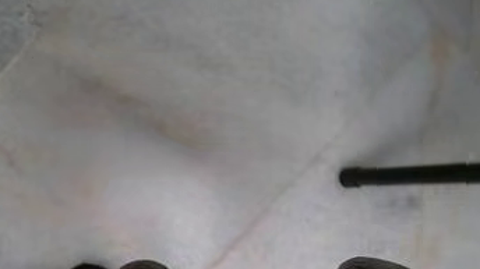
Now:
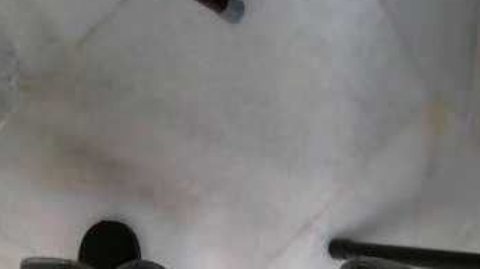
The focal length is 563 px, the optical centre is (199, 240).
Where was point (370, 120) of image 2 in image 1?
[376, 53]
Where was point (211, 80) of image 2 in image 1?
[221, 14]
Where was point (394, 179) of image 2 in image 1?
[400, 110]
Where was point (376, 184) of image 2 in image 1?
[382, 116]
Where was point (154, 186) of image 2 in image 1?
[167, 119]
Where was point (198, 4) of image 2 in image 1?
out of view
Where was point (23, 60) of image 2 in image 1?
out of view
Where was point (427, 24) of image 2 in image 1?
out of view
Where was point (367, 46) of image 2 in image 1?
out of view
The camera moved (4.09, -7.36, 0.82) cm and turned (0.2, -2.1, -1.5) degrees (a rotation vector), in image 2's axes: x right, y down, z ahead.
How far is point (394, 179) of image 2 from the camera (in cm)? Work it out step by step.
Match in image 1: (400, 110)
Lens distortion: small
With the camera's turn undone = (400, 110) rotated by (-0.2, 2.1, 1.5) degrees = (427, 116)
Shift in y = 116 − 179 = -63 px
Pixels from centre = 116 − 240 = -124 px
Depth = (focal length × move down − pixels from centre × move ahead) ÷ shift = (563 × (-7.36) − (-124) × 0.82) ÷ (-63) = (-4143.68 − (-101.68)) ÷ (-63) = -4042 ÷ (-63) = 64.2 cm
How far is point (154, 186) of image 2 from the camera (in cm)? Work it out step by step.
Match in image 1: (167, 119)
Lens distortion: small
With the camera's turn undone = (167, 119) rotated by (-0.2, 2.1, 1.5) degrees = (191, 121)
Shift in y = 121 − 186 = -65 px
Pixels from centre = 121 − 240 = -119 px
Depth = (focal length × move down − pixels from centre × move ahead) ÷ shift = (563 × (-7.36) − (-119) × 0.82) ÷ (-65) = (-4143.68 − (-97.58)) ÷ (-65) = -4046.1 ÷ (-65) = 62.2 cm
